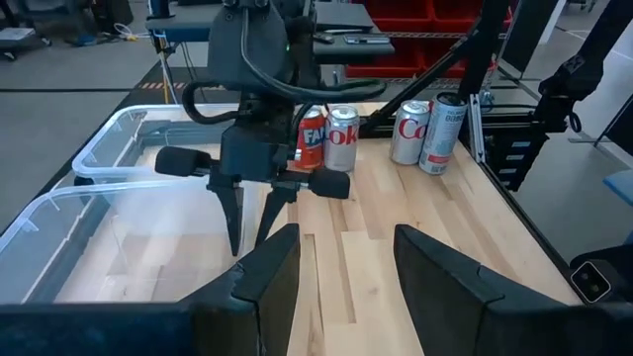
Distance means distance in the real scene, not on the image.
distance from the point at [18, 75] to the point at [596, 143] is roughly 5.2 m
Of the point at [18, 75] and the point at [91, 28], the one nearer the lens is the point at [18, 75].
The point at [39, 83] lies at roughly 3.0 m from the camera.
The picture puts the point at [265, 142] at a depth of 0.3 m.
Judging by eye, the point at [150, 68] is 3.3 m from the camera.
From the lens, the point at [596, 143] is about 2.4 m away.
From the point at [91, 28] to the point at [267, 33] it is 4.9 m.
